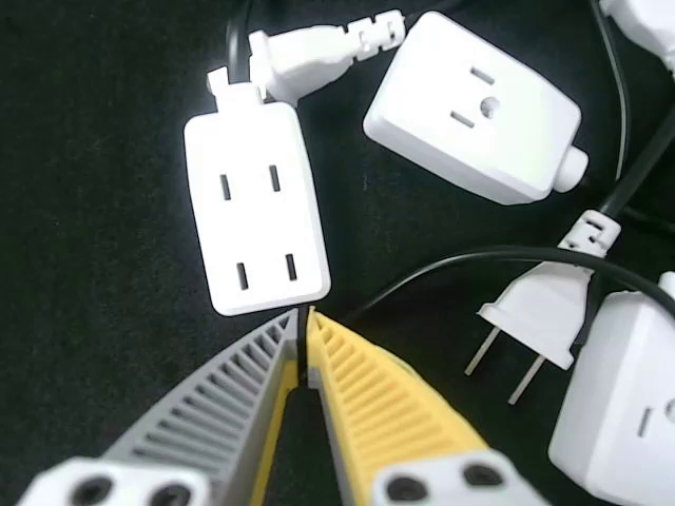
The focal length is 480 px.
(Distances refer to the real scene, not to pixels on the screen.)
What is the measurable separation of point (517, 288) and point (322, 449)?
0.066 metres

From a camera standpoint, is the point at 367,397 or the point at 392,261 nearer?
the point at 367,397

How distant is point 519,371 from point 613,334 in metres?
0.025

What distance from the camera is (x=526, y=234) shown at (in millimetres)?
132

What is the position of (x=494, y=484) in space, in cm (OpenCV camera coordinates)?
(2.5, 3.6, 7.2)

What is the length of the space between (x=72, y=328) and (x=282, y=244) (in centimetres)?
6.7

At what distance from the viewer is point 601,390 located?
11.3 cm

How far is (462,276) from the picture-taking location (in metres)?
0.132

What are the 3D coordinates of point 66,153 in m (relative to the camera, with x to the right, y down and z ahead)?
(-0.074, -0.027, 0.137)

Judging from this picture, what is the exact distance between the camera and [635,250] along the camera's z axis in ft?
0.432

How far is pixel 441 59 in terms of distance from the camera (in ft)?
0.371

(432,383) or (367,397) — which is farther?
(432,383)

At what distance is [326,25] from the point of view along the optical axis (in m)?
0.139

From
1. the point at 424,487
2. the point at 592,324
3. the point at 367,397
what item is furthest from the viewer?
the point at 592,324

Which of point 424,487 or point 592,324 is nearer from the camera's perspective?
point 424,487

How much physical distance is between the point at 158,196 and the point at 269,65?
4.8 centimetres

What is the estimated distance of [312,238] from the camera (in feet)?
0.374

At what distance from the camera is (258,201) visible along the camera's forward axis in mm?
113

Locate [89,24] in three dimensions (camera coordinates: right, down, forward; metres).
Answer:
(-0.069, -0.065, 0.140)

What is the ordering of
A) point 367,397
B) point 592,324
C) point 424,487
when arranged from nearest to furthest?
1. point 424,487
2. point 367,397
3. point 592,324

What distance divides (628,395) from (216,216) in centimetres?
10.3

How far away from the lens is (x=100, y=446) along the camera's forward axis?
0.425 feet
